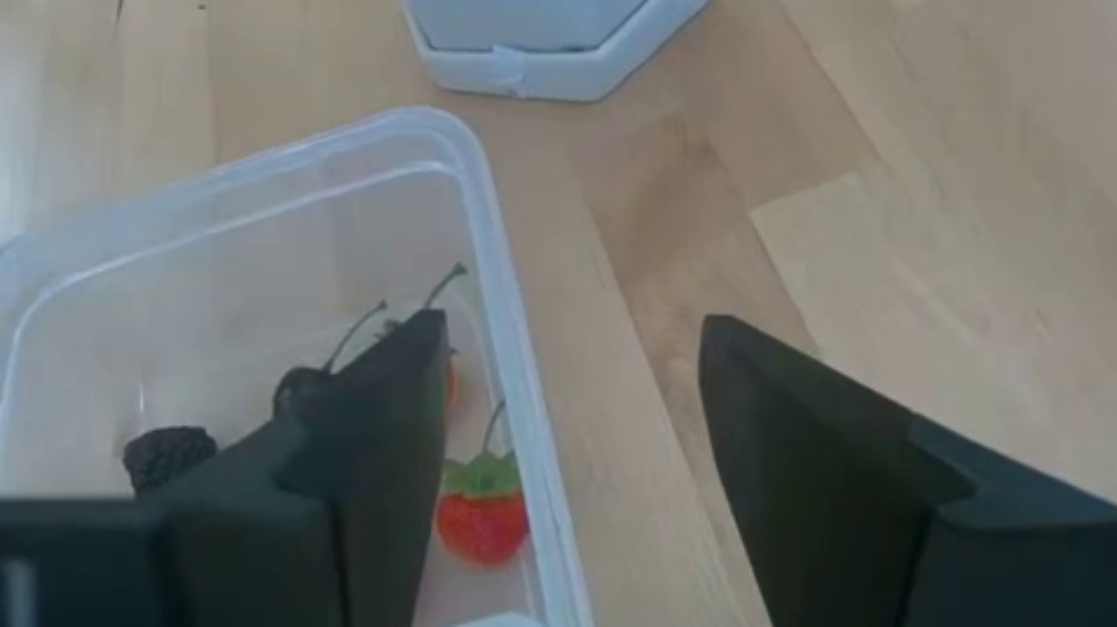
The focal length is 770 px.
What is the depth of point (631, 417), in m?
0.23
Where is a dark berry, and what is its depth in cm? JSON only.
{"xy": [165, 452], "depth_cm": 23.6}
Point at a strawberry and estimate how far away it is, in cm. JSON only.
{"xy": [483, 504], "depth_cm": 20.5}
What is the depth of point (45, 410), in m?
0.24
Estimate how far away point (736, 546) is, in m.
0.20
